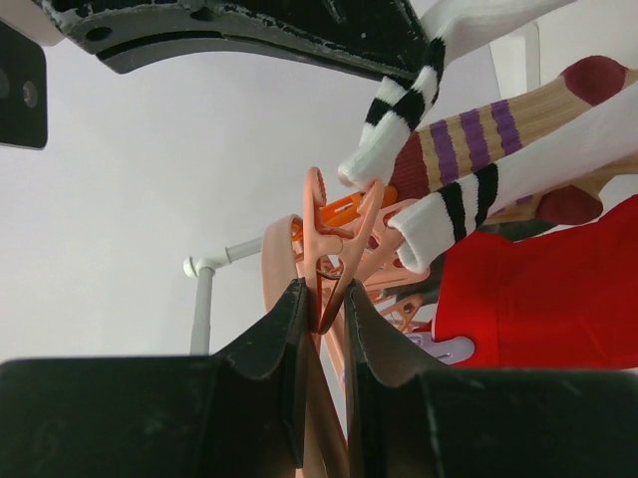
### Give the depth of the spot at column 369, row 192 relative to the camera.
14 centimeters

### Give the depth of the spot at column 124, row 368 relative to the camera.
3 centimeters

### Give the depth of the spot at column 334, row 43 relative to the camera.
13 centimeters

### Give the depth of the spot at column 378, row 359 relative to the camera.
7 centimeters

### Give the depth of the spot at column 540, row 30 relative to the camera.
48 centimeters

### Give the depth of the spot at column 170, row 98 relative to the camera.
58 centimeters

